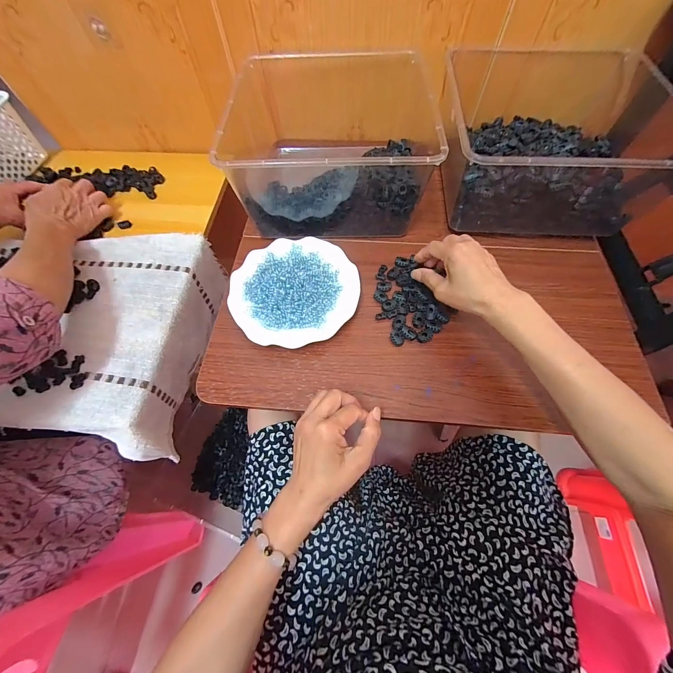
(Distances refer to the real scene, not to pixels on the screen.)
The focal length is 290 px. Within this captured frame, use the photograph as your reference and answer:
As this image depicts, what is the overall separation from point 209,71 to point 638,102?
72.0 cm

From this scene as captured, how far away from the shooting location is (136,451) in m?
0.397

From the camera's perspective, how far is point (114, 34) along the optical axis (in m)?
0.480

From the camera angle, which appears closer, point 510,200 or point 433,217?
point 510,200

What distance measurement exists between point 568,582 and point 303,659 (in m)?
0.337

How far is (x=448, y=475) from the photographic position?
1.650 feet

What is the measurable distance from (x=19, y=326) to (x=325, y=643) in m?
0.497

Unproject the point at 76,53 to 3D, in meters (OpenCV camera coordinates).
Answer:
(-0.450, -0.489, 0.505)

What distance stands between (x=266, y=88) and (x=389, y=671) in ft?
2.658

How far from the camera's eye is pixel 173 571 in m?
0.692

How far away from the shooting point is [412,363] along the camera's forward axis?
0.389m

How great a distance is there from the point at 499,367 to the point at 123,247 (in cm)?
64.3

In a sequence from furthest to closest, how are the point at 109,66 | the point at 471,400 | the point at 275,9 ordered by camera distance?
the point at 109,66
the point at 275,9
the point at 471,400

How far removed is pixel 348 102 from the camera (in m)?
0.567

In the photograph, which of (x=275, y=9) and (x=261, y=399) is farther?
(x=275, y=9)

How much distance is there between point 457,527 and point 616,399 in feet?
0.940

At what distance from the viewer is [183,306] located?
48.5 centimetres

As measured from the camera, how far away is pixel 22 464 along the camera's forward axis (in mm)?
427

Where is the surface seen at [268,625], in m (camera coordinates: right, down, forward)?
(-0.082, 0.350, 0.354)

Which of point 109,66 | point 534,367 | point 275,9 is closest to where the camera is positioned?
point 534,367

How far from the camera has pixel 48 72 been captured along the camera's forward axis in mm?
529

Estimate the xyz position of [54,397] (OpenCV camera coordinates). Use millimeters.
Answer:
(-394, 85, 408)

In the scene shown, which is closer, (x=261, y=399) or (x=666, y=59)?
(x=261, y=399)
